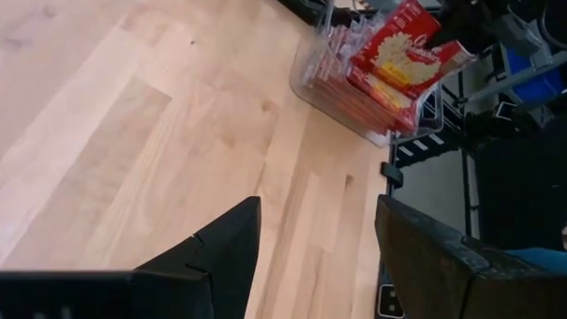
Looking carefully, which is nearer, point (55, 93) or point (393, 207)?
point (393, 207)

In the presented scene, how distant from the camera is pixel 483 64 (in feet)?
9.82

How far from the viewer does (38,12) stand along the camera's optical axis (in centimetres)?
32.3

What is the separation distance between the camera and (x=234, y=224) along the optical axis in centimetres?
8.2

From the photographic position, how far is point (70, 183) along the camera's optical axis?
0.29m

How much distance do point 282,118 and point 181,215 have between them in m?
0.20

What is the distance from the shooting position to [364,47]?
16.53 inches

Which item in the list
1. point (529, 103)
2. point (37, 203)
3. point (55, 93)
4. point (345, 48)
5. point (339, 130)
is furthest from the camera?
point (529, 103)

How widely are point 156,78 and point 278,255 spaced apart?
0.26 meters

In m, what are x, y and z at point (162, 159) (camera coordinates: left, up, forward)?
(0.134, 0.000, 0.340)

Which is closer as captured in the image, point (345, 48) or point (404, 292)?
point (404, 292)

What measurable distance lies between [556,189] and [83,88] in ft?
7.39

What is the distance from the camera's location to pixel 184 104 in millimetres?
375

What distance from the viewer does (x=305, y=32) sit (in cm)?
54.5

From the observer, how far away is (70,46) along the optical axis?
1.076 ft

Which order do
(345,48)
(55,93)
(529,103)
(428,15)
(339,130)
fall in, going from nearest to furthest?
1. (55,93)
2. (428,15)
3. (345,48)
4. (339,130)
5. (529,103)

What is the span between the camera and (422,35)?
1.283 feet

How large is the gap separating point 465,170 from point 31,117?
2517mm

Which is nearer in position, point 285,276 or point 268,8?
point 285,276

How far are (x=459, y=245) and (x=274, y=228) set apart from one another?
328 mm

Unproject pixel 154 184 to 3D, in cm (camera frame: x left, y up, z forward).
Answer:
(13.8, -2.7, 32.7)

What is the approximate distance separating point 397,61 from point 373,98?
0.06 meters

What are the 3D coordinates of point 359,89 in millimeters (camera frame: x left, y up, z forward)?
(-108, 99, 428)
